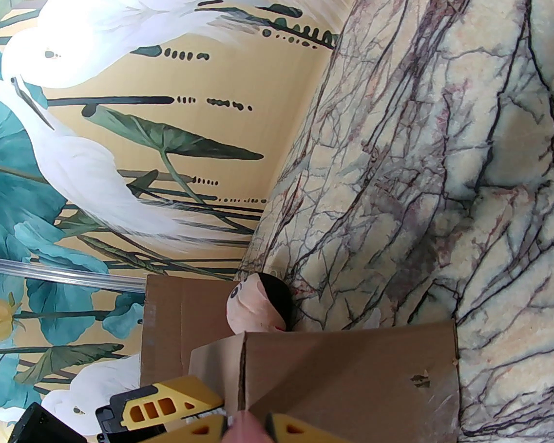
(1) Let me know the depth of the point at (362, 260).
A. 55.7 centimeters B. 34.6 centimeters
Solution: B
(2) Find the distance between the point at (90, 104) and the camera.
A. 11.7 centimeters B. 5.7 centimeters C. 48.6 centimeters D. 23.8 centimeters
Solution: C
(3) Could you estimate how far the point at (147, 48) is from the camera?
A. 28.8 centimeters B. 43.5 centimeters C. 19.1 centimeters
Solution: B
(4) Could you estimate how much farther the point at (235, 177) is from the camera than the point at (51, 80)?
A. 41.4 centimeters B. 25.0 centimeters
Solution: B
